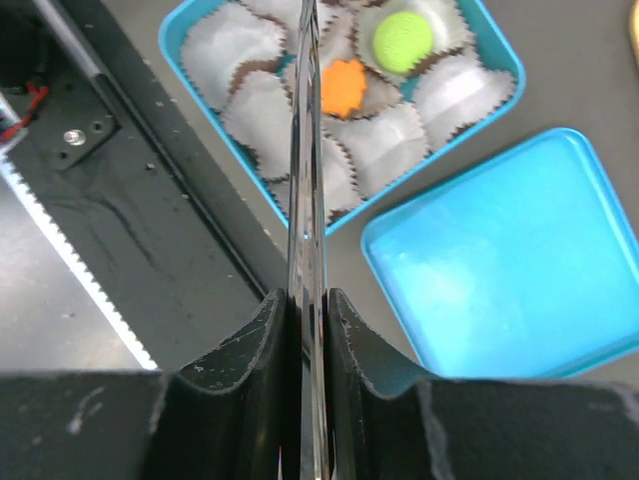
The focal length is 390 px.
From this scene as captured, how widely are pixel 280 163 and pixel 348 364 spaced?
0.780ft

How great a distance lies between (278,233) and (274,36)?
0.498 feet

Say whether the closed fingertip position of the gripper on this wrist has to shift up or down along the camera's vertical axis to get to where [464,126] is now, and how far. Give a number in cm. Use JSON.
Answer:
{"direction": "up", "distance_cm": 10.1}

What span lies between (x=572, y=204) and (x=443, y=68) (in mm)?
146

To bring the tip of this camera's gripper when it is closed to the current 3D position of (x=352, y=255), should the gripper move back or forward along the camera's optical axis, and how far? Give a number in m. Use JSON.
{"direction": "forward", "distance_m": 0.178}

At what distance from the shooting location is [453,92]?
27.7 centimetres

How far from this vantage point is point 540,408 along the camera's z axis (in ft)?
0.105

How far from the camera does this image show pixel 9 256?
0.360 meters

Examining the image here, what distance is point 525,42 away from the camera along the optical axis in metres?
0.290

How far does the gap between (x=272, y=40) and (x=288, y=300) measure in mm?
234

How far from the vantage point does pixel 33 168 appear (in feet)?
1.124

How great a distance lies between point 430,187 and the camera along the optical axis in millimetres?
312

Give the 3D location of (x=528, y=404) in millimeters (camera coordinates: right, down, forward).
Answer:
(17, 13, 32)

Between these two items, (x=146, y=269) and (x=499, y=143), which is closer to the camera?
(x=499, y=143)

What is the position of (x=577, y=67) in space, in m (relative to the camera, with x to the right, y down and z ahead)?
(0.193, -0.131, 0.288)

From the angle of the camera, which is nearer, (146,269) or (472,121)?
(472,121)

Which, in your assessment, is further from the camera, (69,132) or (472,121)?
(69,132)

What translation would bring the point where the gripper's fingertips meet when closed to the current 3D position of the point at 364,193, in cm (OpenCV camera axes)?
(3.8, -5.7, 14.4)

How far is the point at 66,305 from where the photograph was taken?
0.360 metres

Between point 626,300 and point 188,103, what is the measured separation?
1.280 feet

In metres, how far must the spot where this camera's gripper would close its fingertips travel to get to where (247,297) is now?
0.205

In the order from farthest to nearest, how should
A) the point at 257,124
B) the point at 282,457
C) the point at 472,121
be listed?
the point at 257,124, the point at 472,121, the point at 282,457

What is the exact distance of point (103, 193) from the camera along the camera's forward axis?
33.9 centimetres

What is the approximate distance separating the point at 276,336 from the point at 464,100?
24.5 cm

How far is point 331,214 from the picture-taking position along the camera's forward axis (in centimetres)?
28.9

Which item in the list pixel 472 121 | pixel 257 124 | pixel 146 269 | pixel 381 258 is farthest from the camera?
pixel 146 269

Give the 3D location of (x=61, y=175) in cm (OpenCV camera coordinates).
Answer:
(-22.7, -6.0, 34.0)
